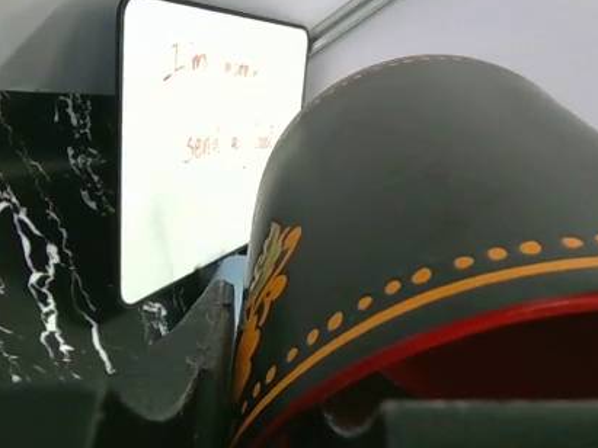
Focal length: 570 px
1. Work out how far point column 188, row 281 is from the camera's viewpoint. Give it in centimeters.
about 68.6 cm
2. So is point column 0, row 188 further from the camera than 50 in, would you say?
no
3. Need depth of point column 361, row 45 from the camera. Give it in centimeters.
about 83.5 cm
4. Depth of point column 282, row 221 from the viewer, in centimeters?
about 11.6 cm
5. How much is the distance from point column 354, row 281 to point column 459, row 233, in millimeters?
about 17 mm
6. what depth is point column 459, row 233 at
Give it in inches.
about 3.3 in
